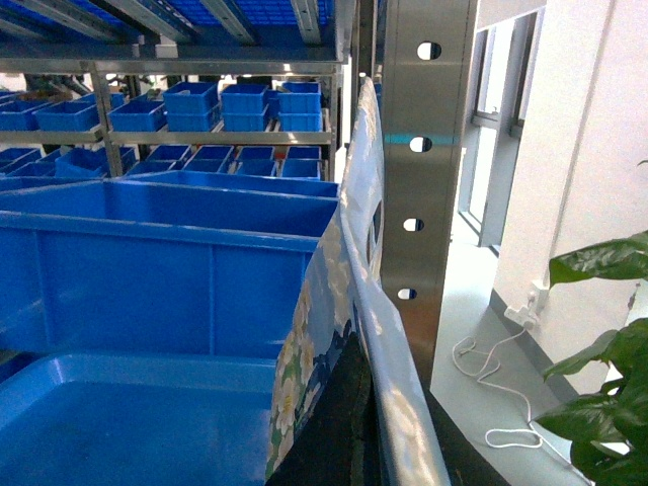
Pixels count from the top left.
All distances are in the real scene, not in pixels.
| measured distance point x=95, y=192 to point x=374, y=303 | 81.3 centimetres |
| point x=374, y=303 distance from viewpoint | 8.4 centimetres |
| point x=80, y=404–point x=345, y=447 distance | 45.5 centimetres |
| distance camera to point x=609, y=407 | 90.3 centimetres |
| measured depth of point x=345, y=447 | 6.3 centimetres |
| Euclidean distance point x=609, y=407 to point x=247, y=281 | 90.0 centimetres |
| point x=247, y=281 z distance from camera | 44.7 centimetres |
